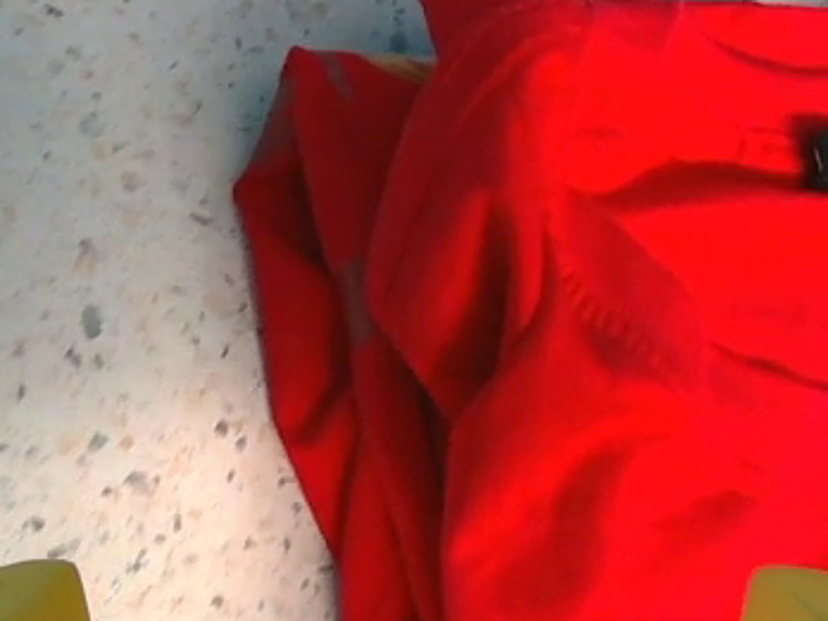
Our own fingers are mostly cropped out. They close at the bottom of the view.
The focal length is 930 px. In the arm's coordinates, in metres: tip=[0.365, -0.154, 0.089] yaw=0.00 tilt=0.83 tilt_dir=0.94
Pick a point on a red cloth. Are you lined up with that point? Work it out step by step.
Red cloth: pixel (529, 417)
Going straight down, the gripper lands at: (171, 537)
Error right in the picture ≈ 0.042 m
Error up in the picture ≈ 0.020 m
Picture right, in the arm's axes = (cos(yaw), sin(yaw)) = (cos(0.00), sin(0.00)) = (1.000, 0.000)
Picture up, in the arm's axes = (-sin(yaw), cos(yaw)) = (0.000, 1.000)
Move = error right × picture right + error up × picture up = 0.042 × (1.000, 0.000) + 0.020 × (0.000, 1.000) = (0.042, 0.020) m
Goal = tip + move = (0.365, -0.154) + (0.042, 0.020) = (0.407, -0.134) m
Length of the move = √(0.042² + 0.020²) = 0.047 m
Lined up (within 0.02 m)? 0.047 ≥ 0.02, so no
